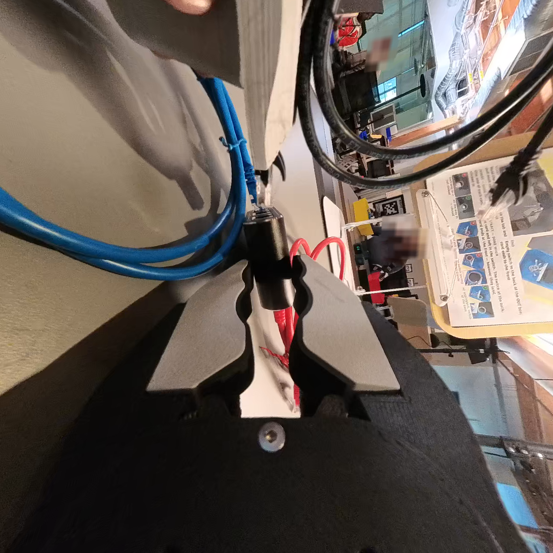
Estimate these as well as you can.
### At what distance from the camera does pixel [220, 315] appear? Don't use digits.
eighty-seven millimetres

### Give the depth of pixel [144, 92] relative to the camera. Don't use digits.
one hundred twenty-two millimetres

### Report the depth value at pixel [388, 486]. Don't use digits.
forty-three millimetres

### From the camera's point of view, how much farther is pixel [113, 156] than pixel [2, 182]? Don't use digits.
thirty-one millimetres

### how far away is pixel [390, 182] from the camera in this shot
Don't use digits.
one hundred twenty-seven millimetres

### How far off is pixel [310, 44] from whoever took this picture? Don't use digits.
eighty-seven millimetres

